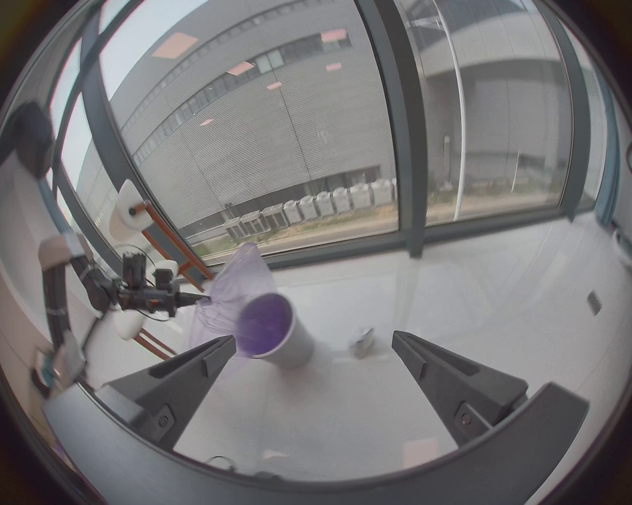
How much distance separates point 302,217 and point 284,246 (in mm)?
235

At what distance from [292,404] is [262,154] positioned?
1002 millimetres

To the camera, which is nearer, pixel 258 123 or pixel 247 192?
pixel 258 123

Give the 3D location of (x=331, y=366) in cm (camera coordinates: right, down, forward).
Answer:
(6.0, 40.1, 54.2)

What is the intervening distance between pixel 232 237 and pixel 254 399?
2.939ft

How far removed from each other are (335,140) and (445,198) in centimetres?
61.5

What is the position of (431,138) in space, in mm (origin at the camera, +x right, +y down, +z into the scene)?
(497, -491, 552)

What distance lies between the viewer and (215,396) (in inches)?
21.28

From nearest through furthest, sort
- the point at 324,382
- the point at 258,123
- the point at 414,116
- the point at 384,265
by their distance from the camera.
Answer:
the point at 414,116 < the point at 324,382 < the point at 258,123 < the point at 384,265

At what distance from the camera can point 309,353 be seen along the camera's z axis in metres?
0.580

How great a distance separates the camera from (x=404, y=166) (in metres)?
0.585

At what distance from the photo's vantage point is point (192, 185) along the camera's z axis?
0.798 metres

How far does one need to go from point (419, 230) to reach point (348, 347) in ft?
1.872

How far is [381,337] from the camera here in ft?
1.833

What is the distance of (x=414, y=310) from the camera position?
587 millimetres

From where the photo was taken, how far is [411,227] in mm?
696

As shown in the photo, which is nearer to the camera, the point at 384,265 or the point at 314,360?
the point at 314,360

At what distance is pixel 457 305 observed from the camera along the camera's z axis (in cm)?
52.9

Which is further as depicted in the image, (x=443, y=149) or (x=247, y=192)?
(x=247, y=192)

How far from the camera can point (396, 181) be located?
0.701 meters

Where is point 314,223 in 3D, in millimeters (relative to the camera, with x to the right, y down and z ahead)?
(-3, -164, 914)

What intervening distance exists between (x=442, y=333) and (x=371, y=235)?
59.0cm

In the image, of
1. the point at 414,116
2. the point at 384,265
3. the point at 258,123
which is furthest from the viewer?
the point at 384,265
